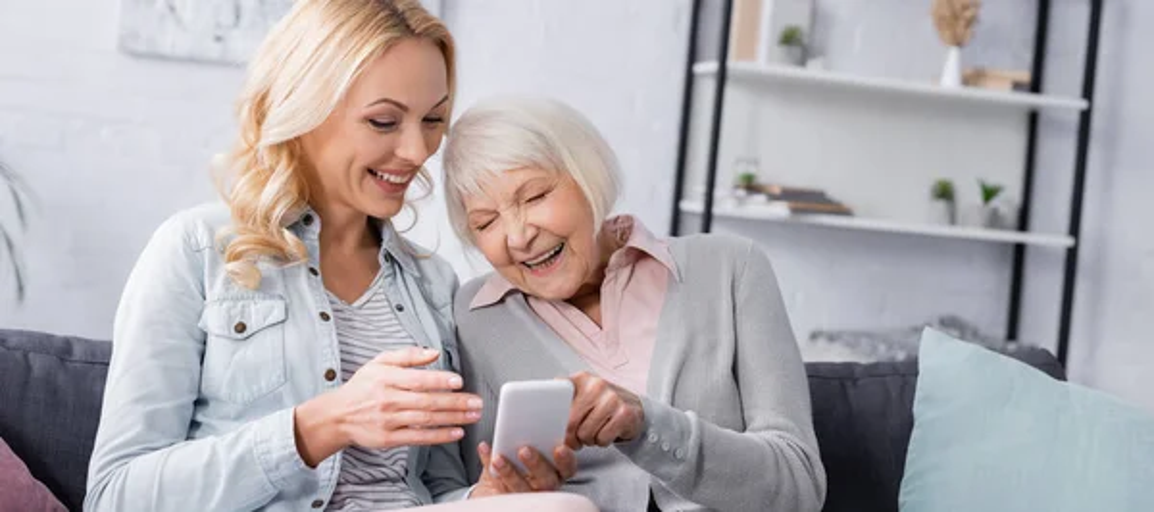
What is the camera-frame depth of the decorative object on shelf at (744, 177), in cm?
348.6
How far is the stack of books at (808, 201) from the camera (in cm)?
348.9
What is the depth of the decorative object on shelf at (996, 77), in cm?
367.2
